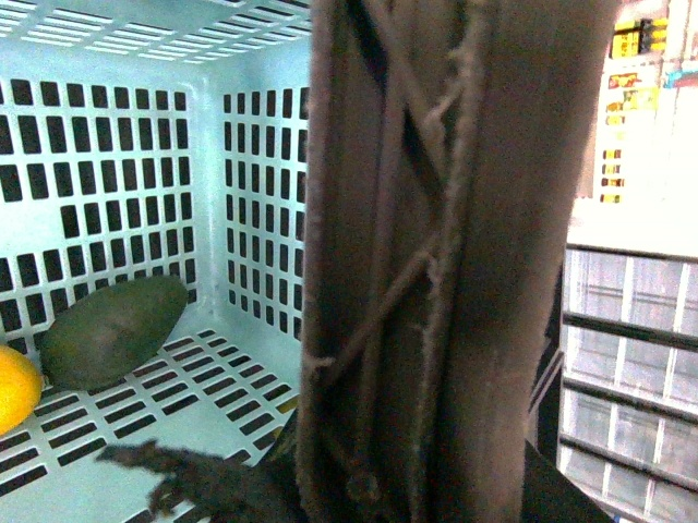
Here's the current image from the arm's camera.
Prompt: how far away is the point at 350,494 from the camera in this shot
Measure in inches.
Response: Approximately 2.9 inches.

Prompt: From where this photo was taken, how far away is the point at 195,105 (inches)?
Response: About 12.2 inches.

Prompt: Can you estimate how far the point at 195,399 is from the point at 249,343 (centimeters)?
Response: approx 6.6 centimeters

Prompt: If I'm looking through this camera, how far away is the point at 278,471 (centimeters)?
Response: I'd estimate 7.5 centimeters.

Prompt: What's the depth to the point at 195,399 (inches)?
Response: Roughly 11.4 inches from the viewpoint.

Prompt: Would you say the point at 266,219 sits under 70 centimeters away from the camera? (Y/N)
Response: Y

